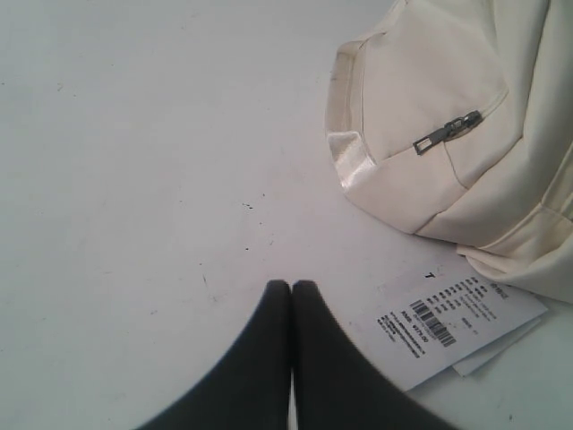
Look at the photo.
<question>What's the camera depth reading for the surface at (x=337, y=61)?</question>
<answer>405 millimetres.</answer>
<question>Can you tell me which is farther away, the surface at (x=299, y=217) or the surface at (x=466, y=179)?</question>
<answer>That would be the surface at (x=299, y=217).</answer>
<question>How much distance separates the camera from the surface at (x=49, y=25)?</question>
<answer>Its depth is about 536 millimetres.</answer>
<question>What is the distance between the camera and the surface at (x=549, y=165)?</question>
<answer>Close to 208 millimetres.</answer>
<question>How much farther than the surface at (x=451, y=21) is the surface at (x=194, y=65) from the camera?</question>
<answer>by 178 millimetres</answer>
<question>how far away is the surface at (x=299, y=217) from the surface at (x=451, y=21)</question>
<answer>~165 millimetres</answer>
